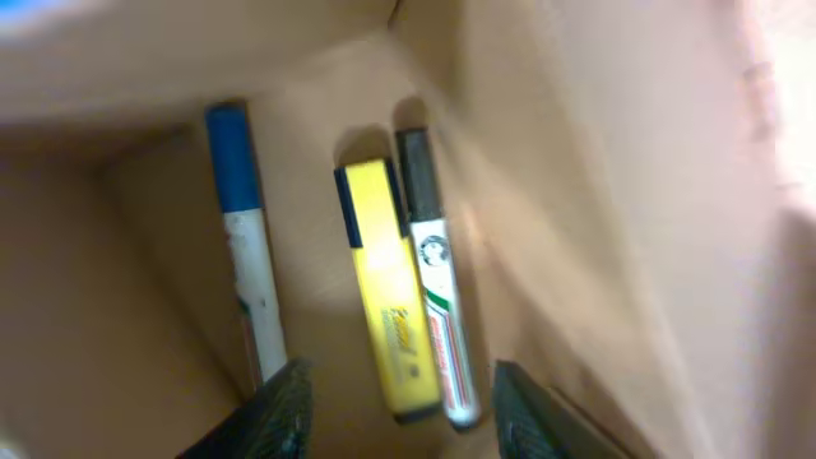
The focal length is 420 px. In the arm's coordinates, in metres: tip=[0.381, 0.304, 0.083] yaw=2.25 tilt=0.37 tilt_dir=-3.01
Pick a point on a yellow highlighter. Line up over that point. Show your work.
Yellow highlighter: pixel (381, 293)
Going straight down, the gripper lands at: (366, 288)
Error right in the image ≈ 0.007 m
Error up in the image ≈ -0.003 m
Image right, in the arm's axes = (cos(yaw), sin(yaw)) = (cos(2.25), sin(2.25)) = (-0.628, 0.778)
Image up, in the arm's axes = (-sin(yaw), cos(yaw)) = (-0.778, -0.628)
Move = error right × image right + error up × image up = 0.007 × (-0.628, 0.778) + (-0.003) × (-0.778, -0.628) = (-0.002, 0.007) m
Target = tip + move = (0.381, 0.304) + (-0.002, 0.007) = (0.379, 0.311) m
Distance to move = √((-0.002)² + 0.007²) = 0.007 m
Lined up already (within 0.02 m)? 0.007 < 0.02, so yes
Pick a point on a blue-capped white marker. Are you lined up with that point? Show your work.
Blue-capped white marker: pixel (245, 242)
Going straight down, the gripper lands at: (366, 288)
Error right in the image ≈ -0.048 m
Error up in the image ≈ 0.021 m
Image right, in the arm's axes = (cos(yaw), sin(yaw)) = (cos(2.25), sin(2.25)) = (-0.628, 0.778)
Image up, in the arm's axes = (-sin(yaw), cos(yaw)) = (-0.778, -0.628)
Move = error right × image right + error up × image up = -0.048 × (-0.628, 0.778) + 0.021 × (-0.778, -0.628) = (0.014, -0.051) m
Target = tip + move = (0.381, 0.304) + (0.014, -0.051) = (0.395, 0.253) m
Distance to move = √(0.014² + (-0.051)²) = 0.053 m
Lined up (within 0.02 m)? 0.053 ≥ 0.02, so no
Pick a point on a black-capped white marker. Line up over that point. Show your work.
Black-capped white marker: pixel (435, 306)
Going straight down, the gripper lands at: (366, 288)
Error right in the image ≈ 0.030 m
Error up in the image ≈ -0.009 m
Image right, in the arm's axes = (cos(yaw), sin(yaw)) = (cos(2.25), sin(2.25)) = (-0.628, 0.778)
Image up, in the arm's axes = (-sin(yaw), cos(yaw)) = (-0.778, -0.628)
Move = error right × image right + error up × image up = 0.030 × (-0.628, 0.778) + (-0.009) × (-0.778, -0.628) = (-0.012, 0.029) m
Target = tip + move = (0.381, 0.304) + (-0.012, 0.029) = (0.369, 0.333) m
Distance to move = √((-0.012)² + 0.029²) = 0.031 m
Lined up already (within 0.02 m)? 0.031 ≥ 0.02, so no
